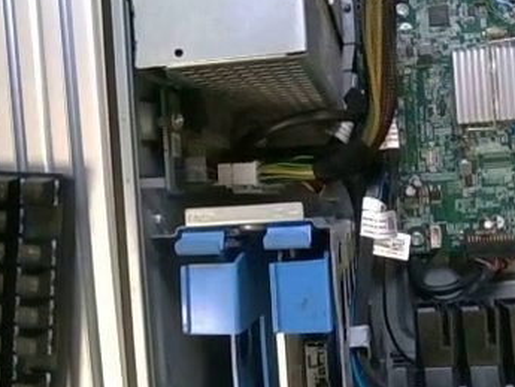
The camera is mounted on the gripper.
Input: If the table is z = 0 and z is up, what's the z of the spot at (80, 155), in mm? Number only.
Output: 0
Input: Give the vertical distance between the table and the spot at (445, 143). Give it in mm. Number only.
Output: 16
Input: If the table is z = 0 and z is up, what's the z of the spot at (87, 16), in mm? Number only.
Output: 0
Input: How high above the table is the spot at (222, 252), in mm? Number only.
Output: 153
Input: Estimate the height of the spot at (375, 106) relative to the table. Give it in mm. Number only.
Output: 91
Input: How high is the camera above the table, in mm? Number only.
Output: 356
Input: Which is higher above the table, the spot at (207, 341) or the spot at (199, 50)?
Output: spot at (199, 50)
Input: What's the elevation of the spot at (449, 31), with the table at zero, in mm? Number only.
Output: 15
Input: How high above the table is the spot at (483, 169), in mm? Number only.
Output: 16
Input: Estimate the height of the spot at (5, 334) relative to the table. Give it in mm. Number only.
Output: 34
